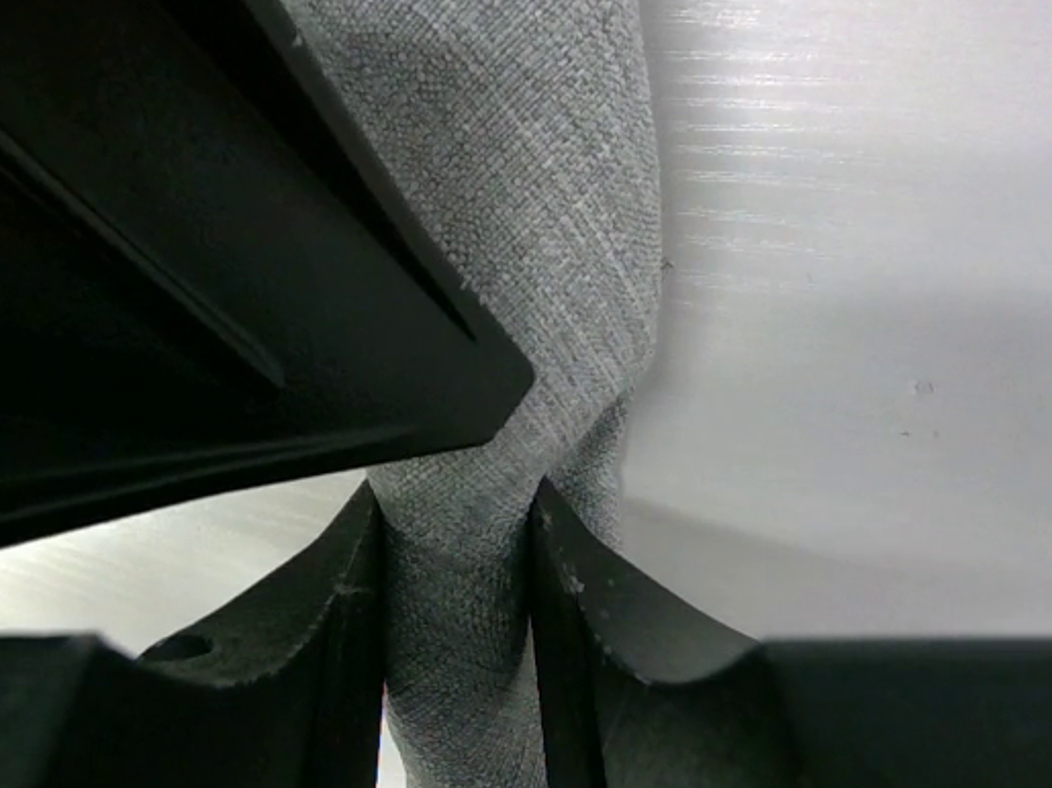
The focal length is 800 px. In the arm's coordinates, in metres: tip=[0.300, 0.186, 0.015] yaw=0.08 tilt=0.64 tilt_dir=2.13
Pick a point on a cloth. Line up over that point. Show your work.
Cloth: pixel (474, 29)
Going straight down, the gripper lands at: (473, 486)
Error right in the picture ≈ 0.008 m
Error up in the picture ≈ 0.080 m
Picture right, in the arm's axes = (cos(yaw), sin(yaw)) = (cos(0.08), sin(0.08)) = (0.997, 0.080)
Picture up, in the arm's axes = (-sin(yaw), cos(yaw)) = (-0.080, 0.997)
Move = error right × picture right + error up × picture up = 0.008 × (0.997, 0.080) + 0.080 × (-0.080, 0.997) = (0.002, 0.080) m
New position = tip + move = (0.300, 0.186) + (0.002, 0.080) = (0.302, 0.266) m
Length of the move = √(0.002² + 0.080²) = 0.080 m
Lined up to begin with (within 0.02 m)? 0.080 ≥ 0.02, so no
